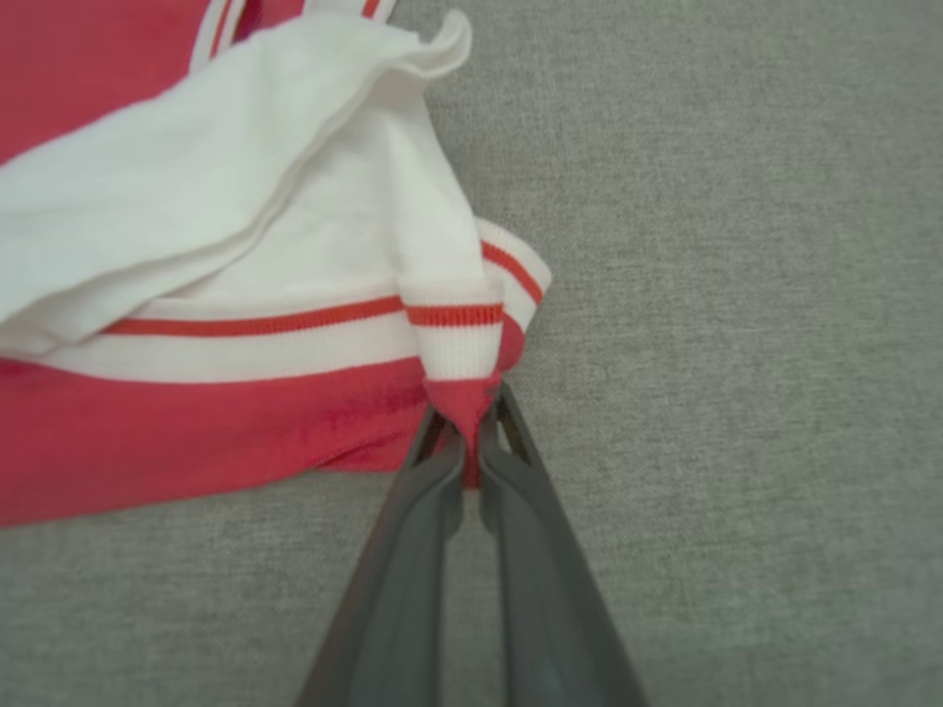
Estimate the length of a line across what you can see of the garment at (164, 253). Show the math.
Real size ~ 8.4 cm
Edge pixels: (142, 102), (199, 494)
Size in the image = sqrt((199 - 142)**2 + (494 - 102)**2) = 396 px
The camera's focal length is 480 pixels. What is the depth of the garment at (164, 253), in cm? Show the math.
Depth = focal length * real size / size in the image = 480 * 8.4 / 396 = 10.2 cm
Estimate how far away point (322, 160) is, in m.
0.098
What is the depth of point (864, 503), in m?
0.107
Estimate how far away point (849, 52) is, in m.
0.153
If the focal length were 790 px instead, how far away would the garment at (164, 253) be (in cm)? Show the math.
Depth = focal length * real size / size in the image = 790 * 8.4 / 396 = 16.8 cm
